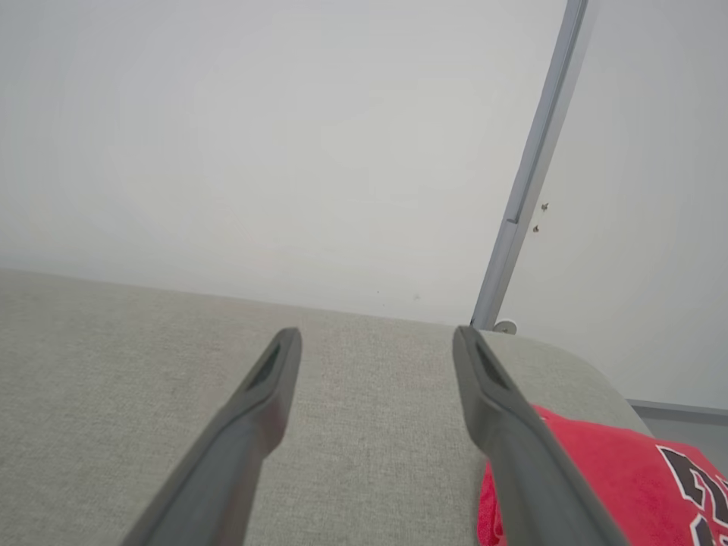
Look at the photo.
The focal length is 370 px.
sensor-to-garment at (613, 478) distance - 25 centimetres
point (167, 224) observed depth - 59 centimetres
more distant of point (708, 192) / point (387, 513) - point (708, 192)
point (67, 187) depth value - 57 centimetres
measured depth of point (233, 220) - 59 centimetres
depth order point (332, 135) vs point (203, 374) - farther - point (332, 135)
